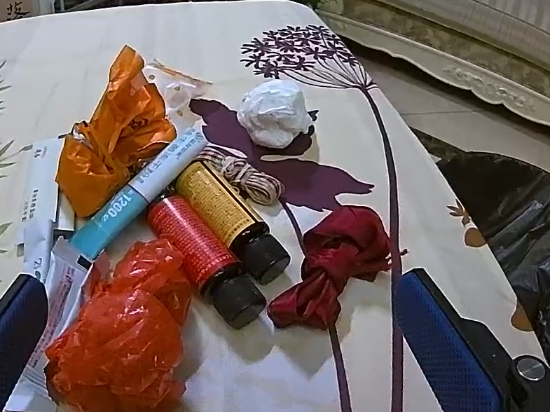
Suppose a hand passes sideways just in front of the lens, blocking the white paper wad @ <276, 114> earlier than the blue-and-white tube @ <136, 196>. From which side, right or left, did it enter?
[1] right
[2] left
[1]
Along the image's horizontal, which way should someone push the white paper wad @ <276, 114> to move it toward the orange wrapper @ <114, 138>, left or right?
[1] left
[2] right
[1]
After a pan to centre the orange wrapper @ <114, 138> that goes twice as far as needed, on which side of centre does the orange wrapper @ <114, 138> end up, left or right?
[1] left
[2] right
[2]
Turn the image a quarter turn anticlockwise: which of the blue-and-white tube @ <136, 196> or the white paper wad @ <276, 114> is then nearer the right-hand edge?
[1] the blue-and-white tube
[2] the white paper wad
[1]
